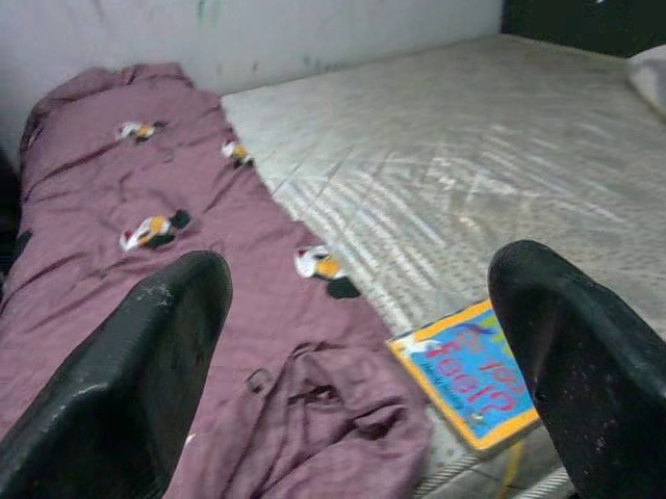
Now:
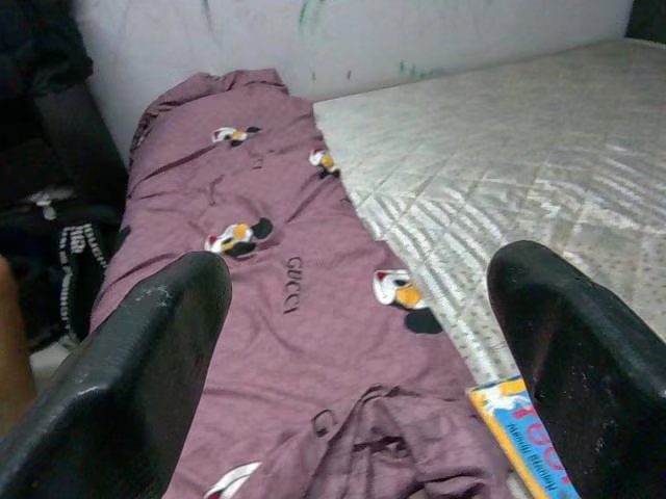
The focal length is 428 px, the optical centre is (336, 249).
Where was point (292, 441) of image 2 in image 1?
[230, 401]
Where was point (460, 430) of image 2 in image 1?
[381, 370]
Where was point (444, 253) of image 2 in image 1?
[358, 227]
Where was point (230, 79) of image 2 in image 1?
[129, 73]
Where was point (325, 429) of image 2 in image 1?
[260, 386]
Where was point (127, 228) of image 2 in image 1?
[28, 231]
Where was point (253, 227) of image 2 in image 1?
[170, 218]
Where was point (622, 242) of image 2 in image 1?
[506, 206]
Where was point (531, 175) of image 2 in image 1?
[429, 154]
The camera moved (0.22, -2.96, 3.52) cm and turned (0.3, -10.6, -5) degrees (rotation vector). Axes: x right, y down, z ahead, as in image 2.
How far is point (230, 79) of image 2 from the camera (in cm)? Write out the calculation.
Same point in image 1: (129, 73)
Lens distortion: small
Corrected for the turn = (129, 73) rotated by (-0.3, 10.6, 5) degrees = (234, 74)
Parallax in y = 74 - 79 = -5 px, too small to triangulate
Depth by eye ≈ 125.2 cm
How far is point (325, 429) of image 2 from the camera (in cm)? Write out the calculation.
Same point in image 1: (260, 386)
Lens distortion: small
Corrected for the turn = (260, 386) rotated by (-0.3, 10.6, 5) degrees = (328, 382)
Parallax in y = 382 - 429 = -47 px
Pixels from centre = 382 - 249 = 133 px
Depth = (focal length × move down - pixels from centre × move ahead) / parallax = (428 × (-2.96) - 133 × 3.52) / (-47) = (-1266.88 - 468.16) / (-47) = -1735.04 / (-47) = 36.9 cm
